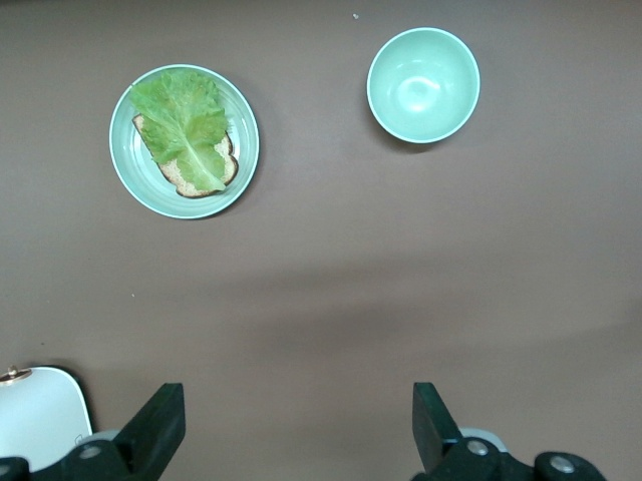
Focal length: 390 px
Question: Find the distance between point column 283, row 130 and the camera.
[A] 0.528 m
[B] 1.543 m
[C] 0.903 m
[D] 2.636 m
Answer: A

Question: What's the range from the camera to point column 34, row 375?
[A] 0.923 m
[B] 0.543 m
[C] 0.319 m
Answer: B

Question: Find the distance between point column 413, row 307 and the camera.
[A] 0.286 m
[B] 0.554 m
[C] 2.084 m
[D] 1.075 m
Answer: B

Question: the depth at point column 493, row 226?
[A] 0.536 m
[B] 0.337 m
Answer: A

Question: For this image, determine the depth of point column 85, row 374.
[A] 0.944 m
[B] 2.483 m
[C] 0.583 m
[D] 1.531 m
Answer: C

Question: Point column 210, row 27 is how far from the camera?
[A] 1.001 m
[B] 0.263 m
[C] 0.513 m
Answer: C

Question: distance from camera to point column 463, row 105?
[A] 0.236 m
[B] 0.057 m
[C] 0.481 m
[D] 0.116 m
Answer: C

